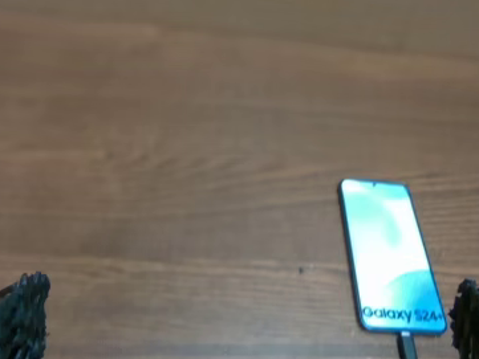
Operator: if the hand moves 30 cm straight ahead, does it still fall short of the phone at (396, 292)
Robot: no
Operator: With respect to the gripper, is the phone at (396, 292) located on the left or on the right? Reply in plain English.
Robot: Right.
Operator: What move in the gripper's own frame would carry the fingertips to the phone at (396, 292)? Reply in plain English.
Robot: The gripper should go 12.2 cm to the right, 19.8 cm down and 20.9 cm forward.
